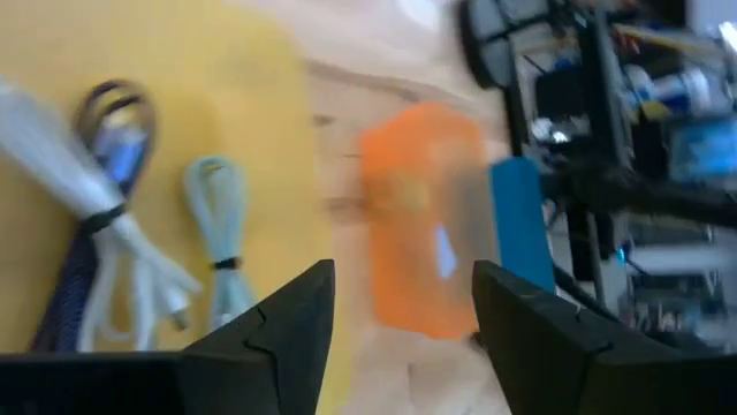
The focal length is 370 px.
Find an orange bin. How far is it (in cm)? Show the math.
Pixel: (423, 160)
Edges: (420, 105), (439, 338)
Apparent size = sqrt((439 - 420)**2 + (338 - 105)**2) = 234 px
Physical size ~ 18.2 cm
Distance from the camera = focal length * physical size / apparent size = 370 * 18.2 / 234 = 28.8 cm
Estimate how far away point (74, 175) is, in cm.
13.4
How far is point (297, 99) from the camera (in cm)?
27.0
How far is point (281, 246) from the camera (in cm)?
23.8
